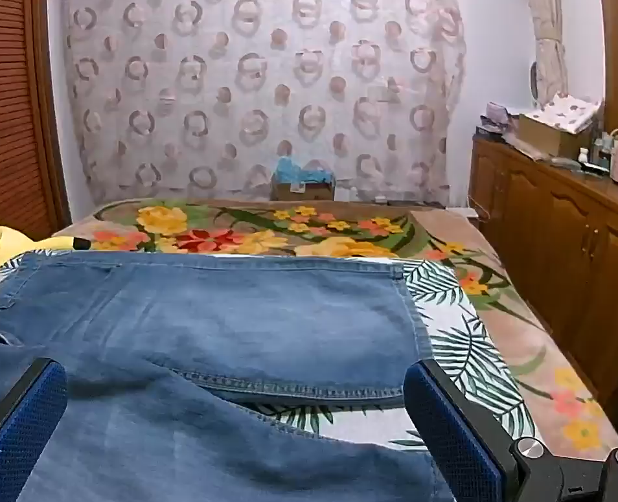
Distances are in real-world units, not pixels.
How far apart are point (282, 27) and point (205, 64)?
44.8cm

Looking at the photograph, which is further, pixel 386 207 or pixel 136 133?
pixel 136 133

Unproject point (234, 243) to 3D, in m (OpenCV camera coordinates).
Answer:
(-0.199, -0.019, 1.107)

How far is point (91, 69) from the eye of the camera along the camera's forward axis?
6.271ft

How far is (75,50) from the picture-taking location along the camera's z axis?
186.2 cm

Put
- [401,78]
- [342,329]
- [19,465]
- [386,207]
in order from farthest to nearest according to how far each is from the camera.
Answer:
1. [401,78]
2. [386,207]
3. [342,329]
4. [19,465]

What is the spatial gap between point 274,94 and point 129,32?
0.872m

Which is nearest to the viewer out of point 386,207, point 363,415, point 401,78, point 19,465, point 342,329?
point 19,465

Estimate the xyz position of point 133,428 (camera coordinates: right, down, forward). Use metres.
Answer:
(-0.094, 0.099, 0.199)

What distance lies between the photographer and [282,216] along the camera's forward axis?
53.37 inches

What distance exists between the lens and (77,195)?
2137 millimetres

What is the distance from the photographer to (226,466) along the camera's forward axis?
7.33 inches

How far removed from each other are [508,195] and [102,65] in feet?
7.203

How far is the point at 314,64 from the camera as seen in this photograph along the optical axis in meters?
1.998

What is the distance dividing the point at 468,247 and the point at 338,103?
3.987 ft

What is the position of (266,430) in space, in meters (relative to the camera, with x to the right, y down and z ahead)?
(-0.020, 0.096, 0.207)

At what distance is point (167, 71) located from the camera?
6.423ft

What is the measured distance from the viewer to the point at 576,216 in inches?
50.96

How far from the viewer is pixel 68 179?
205.0 cm

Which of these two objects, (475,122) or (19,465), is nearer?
(19,465)

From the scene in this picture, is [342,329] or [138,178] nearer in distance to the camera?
[342,329]

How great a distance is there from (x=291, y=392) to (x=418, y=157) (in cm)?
208.0

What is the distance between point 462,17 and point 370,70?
632 millimetres
